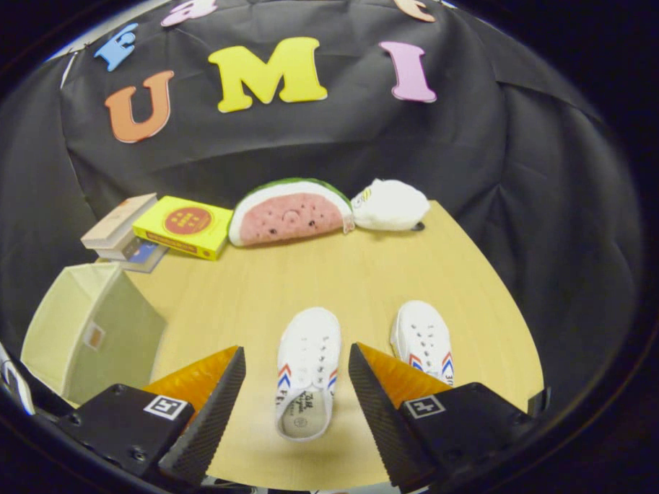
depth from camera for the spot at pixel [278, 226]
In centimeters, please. 51.2 centimeters.
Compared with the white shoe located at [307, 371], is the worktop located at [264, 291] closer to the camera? No.
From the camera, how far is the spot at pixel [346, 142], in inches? 27.5 inches.
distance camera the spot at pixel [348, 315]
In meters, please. 0.371 meters.
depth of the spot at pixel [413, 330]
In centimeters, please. 29.1 centimeters.
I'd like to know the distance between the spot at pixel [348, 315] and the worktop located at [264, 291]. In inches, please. 6.6 inches.
